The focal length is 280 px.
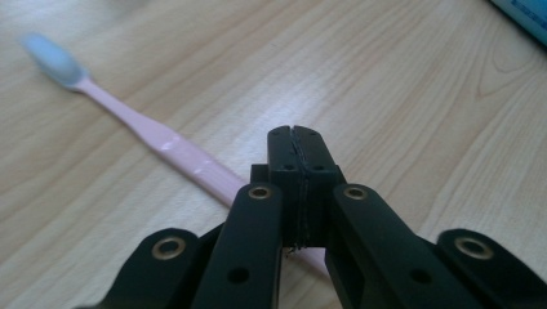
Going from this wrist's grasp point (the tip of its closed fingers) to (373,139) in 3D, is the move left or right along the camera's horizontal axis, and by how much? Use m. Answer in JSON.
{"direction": "right", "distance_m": 0.042}

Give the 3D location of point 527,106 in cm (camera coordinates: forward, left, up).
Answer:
(16.6, -15.1, 2.9)

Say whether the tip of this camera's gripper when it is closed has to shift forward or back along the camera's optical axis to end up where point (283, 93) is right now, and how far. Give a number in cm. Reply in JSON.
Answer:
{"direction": "forward", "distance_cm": 3.7}

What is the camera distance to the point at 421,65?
0.169 m

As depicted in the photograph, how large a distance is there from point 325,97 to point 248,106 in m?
0.042

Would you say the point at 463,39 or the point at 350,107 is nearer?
the point at 350,107

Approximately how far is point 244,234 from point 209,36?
131mm

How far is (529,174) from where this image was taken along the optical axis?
147 mm

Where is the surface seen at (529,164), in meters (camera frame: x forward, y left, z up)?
(0.150, -0.138, -0.005)

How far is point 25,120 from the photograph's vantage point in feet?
0.412

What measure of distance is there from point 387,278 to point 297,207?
0.123ft

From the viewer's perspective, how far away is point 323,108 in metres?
0.148

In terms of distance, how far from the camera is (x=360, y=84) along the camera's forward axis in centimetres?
15.7

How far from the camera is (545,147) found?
0.155m

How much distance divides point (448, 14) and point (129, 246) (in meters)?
0.236

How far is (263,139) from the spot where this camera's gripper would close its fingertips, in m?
0.030

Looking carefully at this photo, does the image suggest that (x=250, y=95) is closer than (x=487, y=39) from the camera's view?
Yes

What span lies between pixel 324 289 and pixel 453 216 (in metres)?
0.072

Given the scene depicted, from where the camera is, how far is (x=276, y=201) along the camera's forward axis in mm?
73

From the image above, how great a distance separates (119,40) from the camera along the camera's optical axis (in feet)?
0.489

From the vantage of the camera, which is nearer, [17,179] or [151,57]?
[17,179]

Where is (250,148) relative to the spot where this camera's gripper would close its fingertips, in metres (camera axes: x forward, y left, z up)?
(0.022, 0.021, 0.005)

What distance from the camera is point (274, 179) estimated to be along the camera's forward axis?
84 mm

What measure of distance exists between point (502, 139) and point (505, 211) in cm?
4.3

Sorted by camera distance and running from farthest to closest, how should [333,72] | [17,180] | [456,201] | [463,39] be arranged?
1. [463,39]
2. [333,72]
3. [456,201]
4. [17,180]

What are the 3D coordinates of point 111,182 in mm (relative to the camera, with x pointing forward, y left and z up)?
(120, 70, -12)

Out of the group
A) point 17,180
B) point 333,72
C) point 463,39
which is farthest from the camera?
point 463,39
